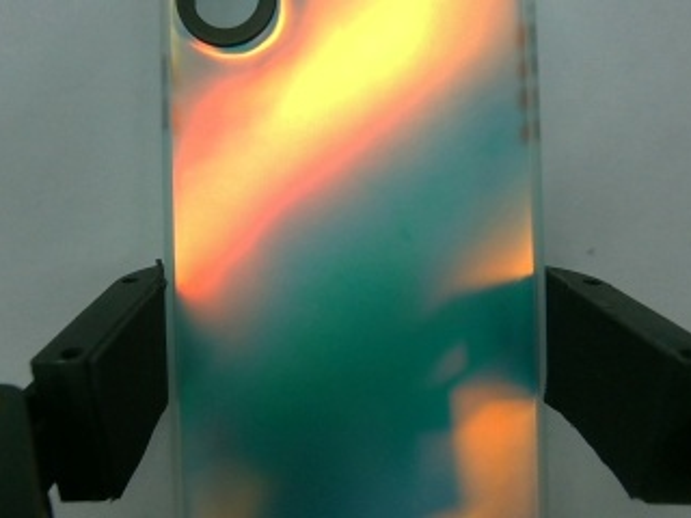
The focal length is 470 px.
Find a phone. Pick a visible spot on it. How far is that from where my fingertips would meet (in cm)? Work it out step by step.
Where the fingertips would meet: pixel (355, 290), depth ≈ 11.4 cm
Phone: pixel (355, 191), depth ≈ 8.6 cm
Ahead = object depth - fingertip depth = 8.6 - 11.4 = -2.8 cm
Right of the fingertips ≈ -0.2 cm
Down from the fingertips ≈ -2.0 cm
Straight-line distance = sqrt(ahead^2 + right^2 + down^2) = sqrt((-2.8)^2 + (-0.2)^2 + (-2.0)^2) = 3.4 cm
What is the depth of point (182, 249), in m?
0.086
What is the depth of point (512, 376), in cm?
8.7
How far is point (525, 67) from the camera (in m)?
0.087
